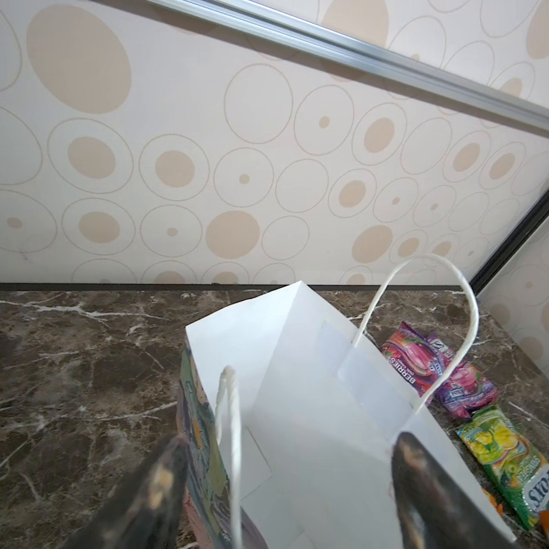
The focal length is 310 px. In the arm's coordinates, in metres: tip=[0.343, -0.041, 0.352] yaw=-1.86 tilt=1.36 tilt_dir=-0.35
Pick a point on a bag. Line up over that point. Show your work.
Bag: pixel (311, 351)
Spot straight below the gripper: below the image
Error right in the image ≈ 0.062 m
Error up in the image ≈ 0.140 m
Image right, in the arm's axes = (cos(yaw), sin(yaw)) = (cos(-1.86), sin(-1.86)) = (-0.285, -0.958)
Image up, in the arm's axes = (-sin(yaw), cos(yaw)) = (0.958, -0.285)
Move = error right * image right + error up * image up = 0.062 * (-0.285, -0.958) + 0.140 * (0.958, -0.285) = (0.116, -0.099) m
Target = tip + move = (0.343, -0.041) + (0.116, -0.099) = (0.459, -0.140) m
Length of the move = sqrt(0.116^2 + (-0.099)^2) = 0.153 m
Lined up already (within 0.02 m)? 0.153 >= 0.02, so no
